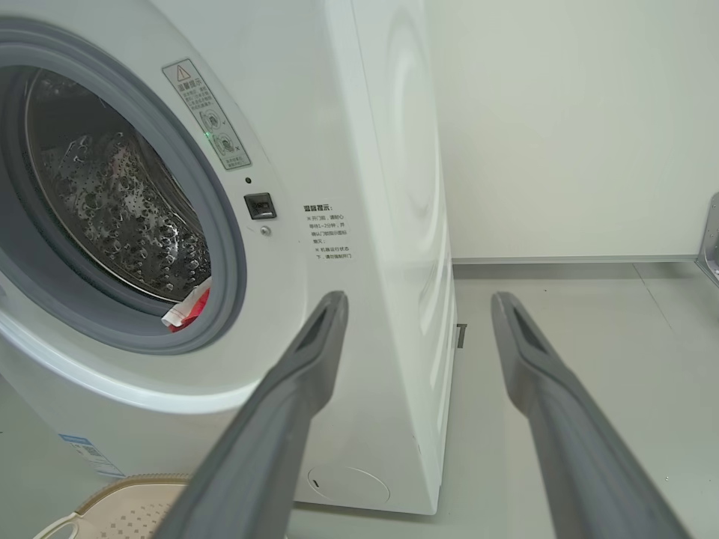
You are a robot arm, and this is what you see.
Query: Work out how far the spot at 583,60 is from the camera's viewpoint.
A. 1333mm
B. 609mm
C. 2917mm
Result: B. 609mm
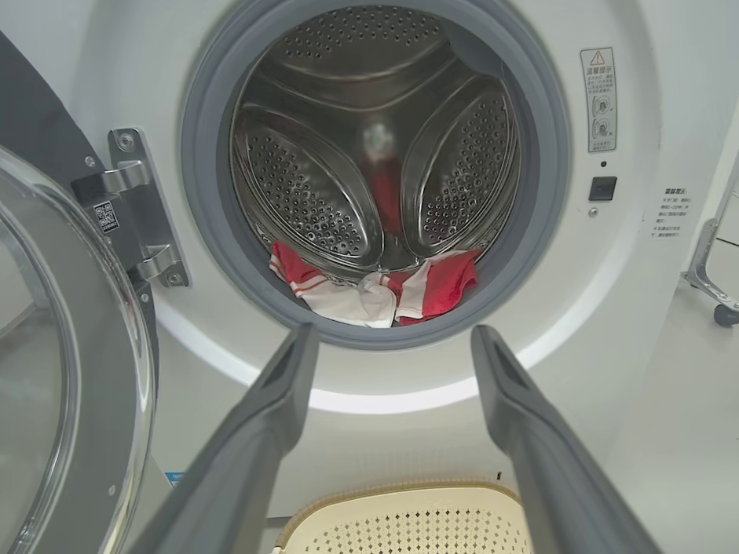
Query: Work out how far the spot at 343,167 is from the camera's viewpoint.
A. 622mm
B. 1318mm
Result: A. 622mm
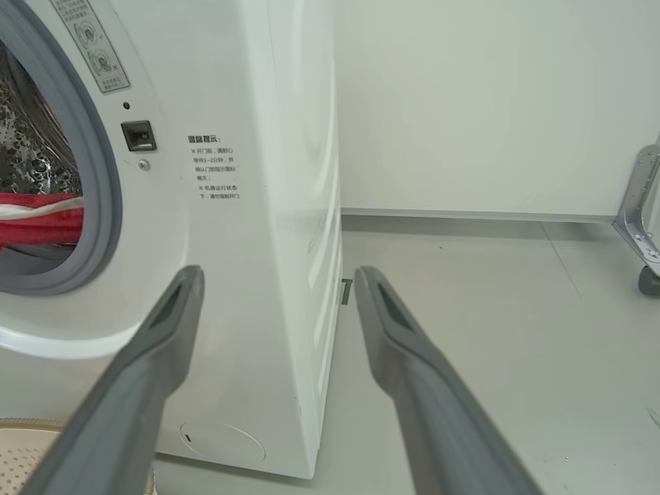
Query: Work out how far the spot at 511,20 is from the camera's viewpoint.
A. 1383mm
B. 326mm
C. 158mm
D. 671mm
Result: D. 671mm
